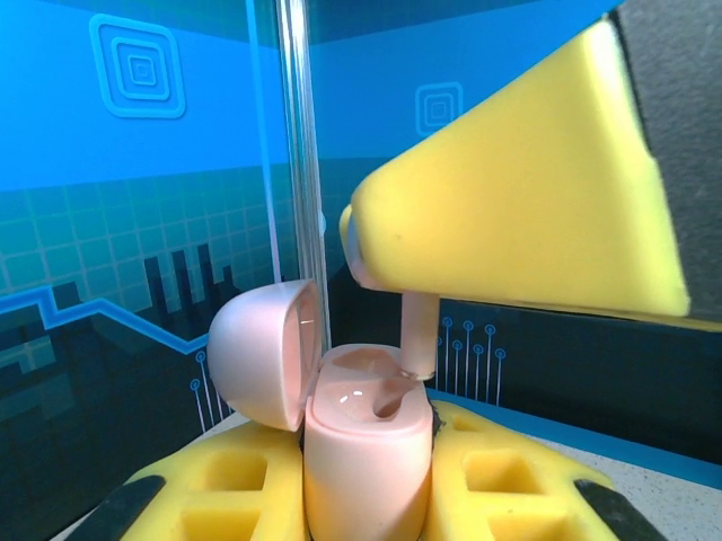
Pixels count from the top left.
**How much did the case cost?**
I can't tell its price from the photo.

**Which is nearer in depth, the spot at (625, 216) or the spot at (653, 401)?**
Going with the spot at (625, 216).

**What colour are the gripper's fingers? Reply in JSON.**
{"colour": "yellow"}

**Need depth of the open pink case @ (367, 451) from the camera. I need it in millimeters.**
About 61 mm.

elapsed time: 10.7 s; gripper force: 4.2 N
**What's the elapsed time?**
10.7 s

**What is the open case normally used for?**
Storing and charging earbuds

